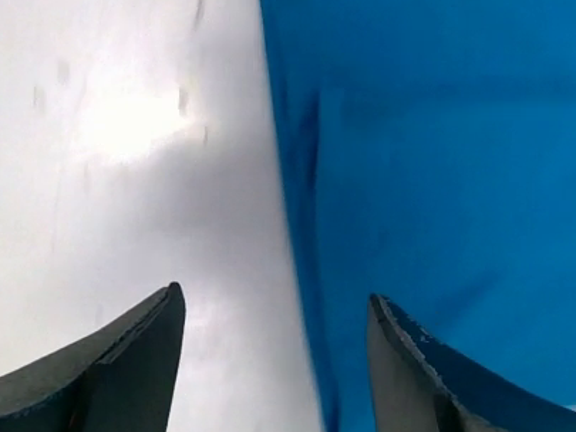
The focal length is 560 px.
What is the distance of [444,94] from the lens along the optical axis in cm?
20.7

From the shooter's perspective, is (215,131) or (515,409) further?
(215,131)

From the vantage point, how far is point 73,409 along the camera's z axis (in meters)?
0.08

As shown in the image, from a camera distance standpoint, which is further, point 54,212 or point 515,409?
point 54,212

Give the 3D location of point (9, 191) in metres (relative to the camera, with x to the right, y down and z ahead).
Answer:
(-0.100, -0.009, 0.201)

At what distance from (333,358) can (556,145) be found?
12.1 centimetres

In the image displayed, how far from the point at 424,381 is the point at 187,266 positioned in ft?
0.46

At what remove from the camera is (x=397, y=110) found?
0.21 metres

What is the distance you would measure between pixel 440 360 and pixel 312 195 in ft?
0.40

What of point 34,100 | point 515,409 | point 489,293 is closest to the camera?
point 515,409

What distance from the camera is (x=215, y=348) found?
0.22 m

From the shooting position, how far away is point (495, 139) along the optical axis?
0.21 m

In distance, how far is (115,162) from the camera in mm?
202

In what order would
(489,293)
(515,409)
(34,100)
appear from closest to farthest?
(515,409)
(34,100)
(489,293)

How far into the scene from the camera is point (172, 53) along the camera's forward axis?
7.73 inches

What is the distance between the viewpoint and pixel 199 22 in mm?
195

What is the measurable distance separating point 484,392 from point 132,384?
0.207 feet

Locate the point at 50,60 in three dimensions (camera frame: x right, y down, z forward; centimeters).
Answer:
(-8.2, -5.3, 19.4)

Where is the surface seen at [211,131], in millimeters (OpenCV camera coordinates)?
(-28, -30, 203)

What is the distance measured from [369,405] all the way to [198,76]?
0.15 m

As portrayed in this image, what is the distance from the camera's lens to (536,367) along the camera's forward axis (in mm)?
228

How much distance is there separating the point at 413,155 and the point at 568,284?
0.280ft

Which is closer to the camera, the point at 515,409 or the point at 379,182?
the point at 515,409
